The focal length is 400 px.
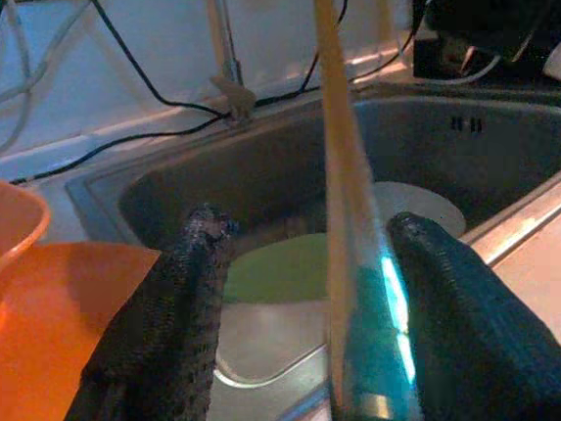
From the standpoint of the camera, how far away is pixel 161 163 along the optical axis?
50.6 cm

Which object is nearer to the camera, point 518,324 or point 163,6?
point 518,324

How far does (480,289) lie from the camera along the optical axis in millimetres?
68

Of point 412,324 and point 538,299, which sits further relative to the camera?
point 538,299

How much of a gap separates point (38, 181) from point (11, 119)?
0.080 metres

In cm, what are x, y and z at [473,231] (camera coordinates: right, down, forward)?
(12.8, 1.4, 26.5)

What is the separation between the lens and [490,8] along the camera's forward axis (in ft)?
0.504

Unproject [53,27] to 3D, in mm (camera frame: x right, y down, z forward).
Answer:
(-271, -218, 461)

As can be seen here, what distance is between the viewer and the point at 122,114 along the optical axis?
0.551m

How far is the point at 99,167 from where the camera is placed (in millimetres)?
505

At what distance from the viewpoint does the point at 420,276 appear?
0.080 metres

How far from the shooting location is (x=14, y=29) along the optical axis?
1.442 ft

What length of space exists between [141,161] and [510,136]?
1.564ft

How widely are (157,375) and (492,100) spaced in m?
0.580

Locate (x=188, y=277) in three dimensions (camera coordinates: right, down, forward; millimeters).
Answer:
(-17, 13, 74)

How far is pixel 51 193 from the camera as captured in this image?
45.3 centimetres

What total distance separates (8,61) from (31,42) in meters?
0.034

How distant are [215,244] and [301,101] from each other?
610 millimetres

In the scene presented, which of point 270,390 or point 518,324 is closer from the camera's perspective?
point 518,324

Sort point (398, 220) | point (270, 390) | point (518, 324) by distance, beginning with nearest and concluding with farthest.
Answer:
1. point (518, 324)
2. point (398, 220)
3. point (270, 390)

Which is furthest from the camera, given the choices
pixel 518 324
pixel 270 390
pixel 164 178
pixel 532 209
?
pixel 164 178

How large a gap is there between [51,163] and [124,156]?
0.091m

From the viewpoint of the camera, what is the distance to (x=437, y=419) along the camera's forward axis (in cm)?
7.2
